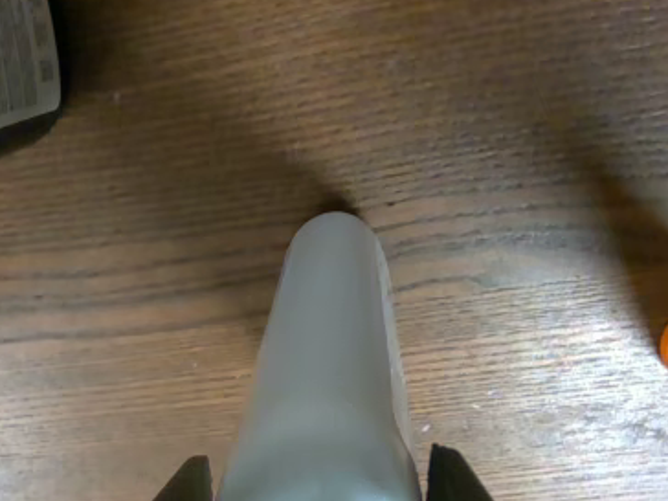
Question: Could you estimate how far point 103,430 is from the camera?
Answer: 18.4 centimetres

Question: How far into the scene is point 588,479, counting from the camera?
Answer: 19.0 centimetres

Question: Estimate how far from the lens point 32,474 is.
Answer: 19.1 centimetres

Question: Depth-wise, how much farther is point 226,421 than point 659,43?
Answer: 3.9 centimetres

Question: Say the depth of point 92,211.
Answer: 15.7 centimetres

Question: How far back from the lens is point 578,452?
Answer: 18.6 centimetres

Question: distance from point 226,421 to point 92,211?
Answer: 7.5 centimetres

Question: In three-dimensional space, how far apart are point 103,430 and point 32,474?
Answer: 3.4 centimetres

